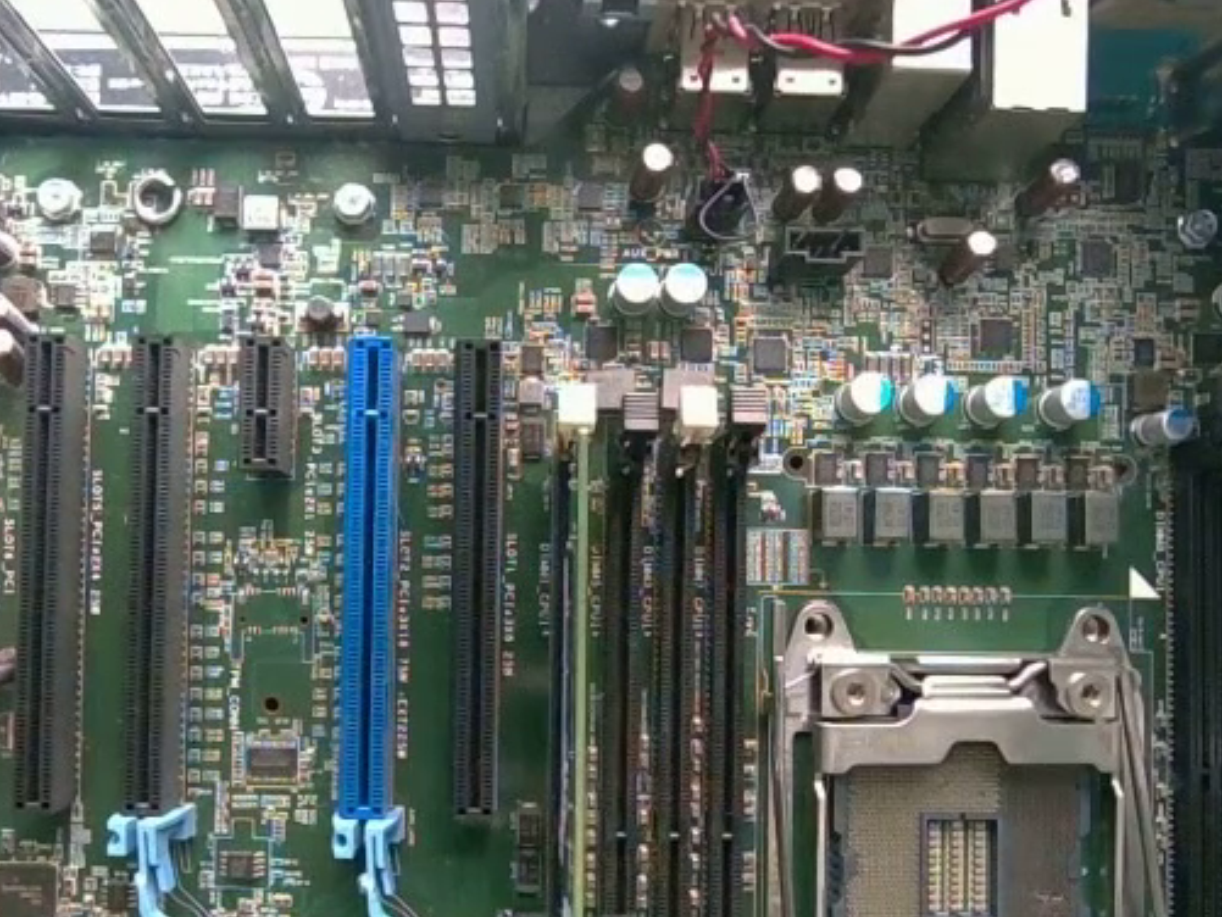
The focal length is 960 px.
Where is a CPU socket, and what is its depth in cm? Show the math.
Location: (957, 845)
Opposite edges: (769, 862), (1150, 862)
Size in the image = 1150 - 769 = 381 px
Real size ≈ 7.7 cm
Depth = focal length × real size / size in the image = 960 × 7.7 / 381 = 19.4 cm
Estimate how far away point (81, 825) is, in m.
0.186
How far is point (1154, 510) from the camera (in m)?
0.193
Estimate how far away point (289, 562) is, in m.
0.189
